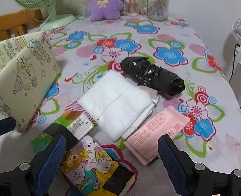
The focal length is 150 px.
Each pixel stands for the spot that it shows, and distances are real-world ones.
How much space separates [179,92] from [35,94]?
0.734 ft

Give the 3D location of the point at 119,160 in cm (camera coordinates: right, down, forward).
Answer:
(0.0, 7.3, 16.3)

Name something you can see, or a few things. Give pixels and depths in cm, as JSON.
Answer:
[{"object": "floral table", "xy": [220, 149], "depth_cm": 15.8}, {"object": "white folded cloth", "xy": [120, 99], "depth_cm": 18.4}, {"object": "cartoon tissue pack", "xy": [96, 175], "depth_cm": 12.6}, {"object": "fabric bin", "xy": [12, 87], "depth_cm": 15.5}]

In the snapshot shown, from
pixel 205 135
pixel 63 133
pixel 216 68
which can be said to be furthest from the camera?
pixel 216 68

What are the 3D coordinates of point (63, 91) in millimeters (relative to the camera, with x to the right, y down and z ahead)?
(-101, -11, 246)

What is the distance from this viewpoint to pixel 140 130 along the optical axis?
182mm

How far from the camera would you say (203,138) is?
6.83 inches

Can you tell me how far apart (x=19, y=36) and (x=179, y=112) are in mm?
321

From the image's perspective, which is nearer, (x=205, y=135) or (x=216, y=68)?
(x=205, y=135)

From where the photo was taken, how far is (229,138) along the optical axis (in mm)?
167

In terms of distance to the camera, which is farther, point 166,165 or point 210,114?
point 210,114

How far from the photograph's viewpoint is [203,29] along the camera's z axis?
598mm

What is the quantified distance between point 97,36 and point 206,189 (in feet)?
1.420

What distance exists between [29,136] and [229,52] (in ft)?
3.114

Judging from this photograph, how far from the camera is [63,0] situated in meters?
0.577

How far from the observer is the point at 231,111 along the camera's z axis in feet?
0.654

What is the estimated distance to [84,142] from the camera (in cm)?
15.3

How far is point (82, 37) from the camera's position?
40.9 cm
